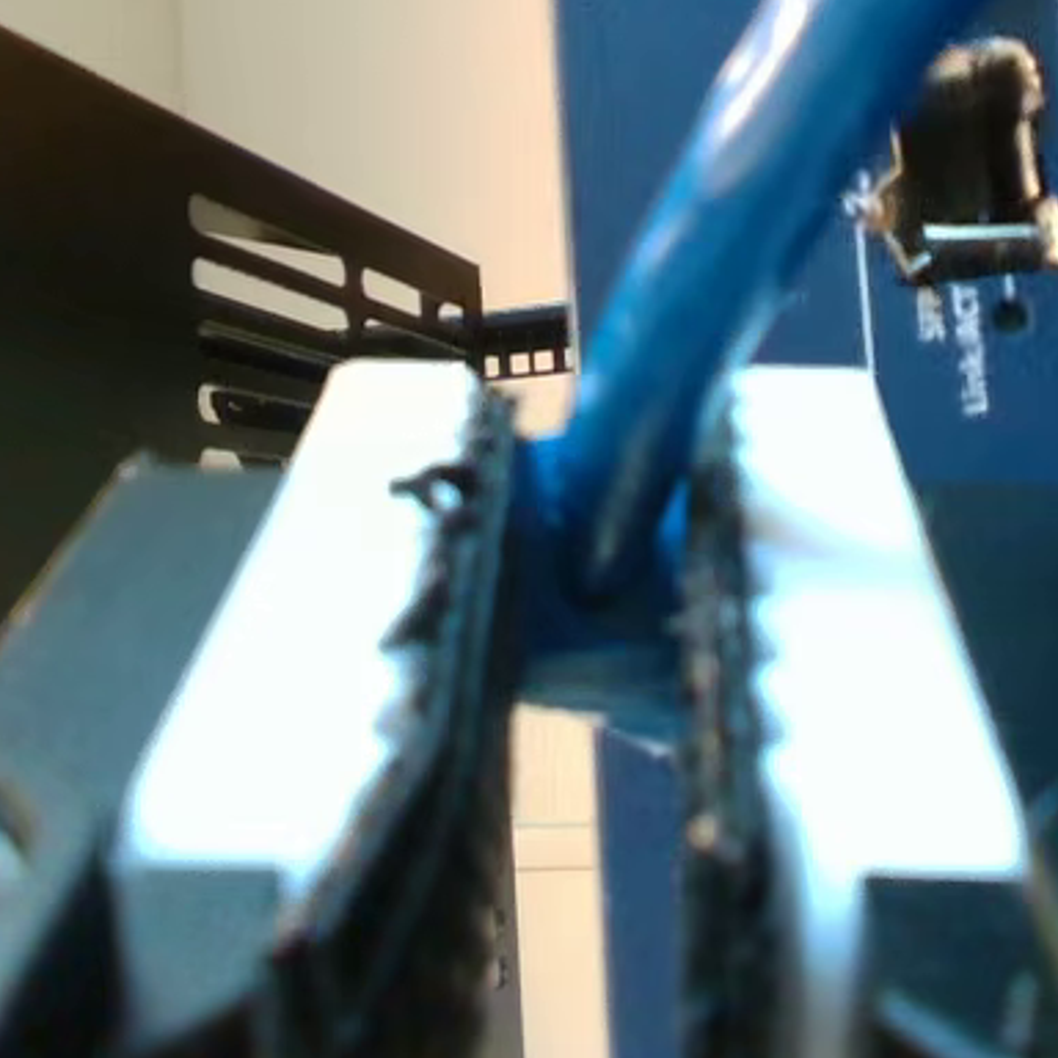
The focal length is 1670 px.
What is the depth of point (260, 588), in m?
0.080
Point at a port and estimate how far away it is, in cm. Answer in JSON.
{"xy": [965, 210], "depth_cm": 12.1}
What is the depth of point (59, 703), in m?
0.071
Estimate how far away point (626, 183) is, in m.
0.128
